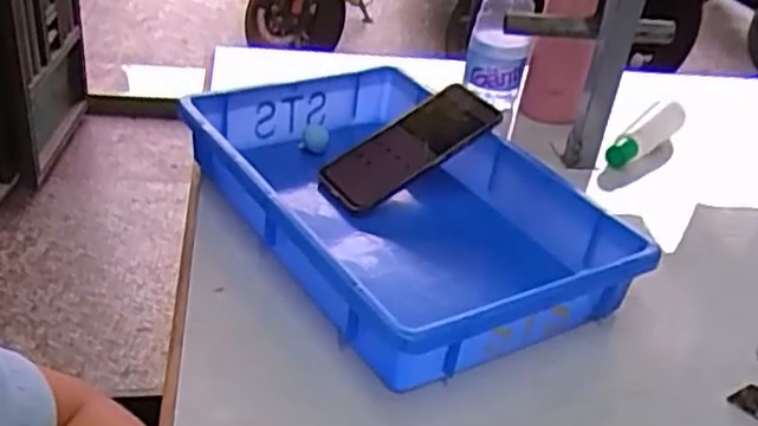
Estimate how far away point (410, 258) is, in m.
0.64
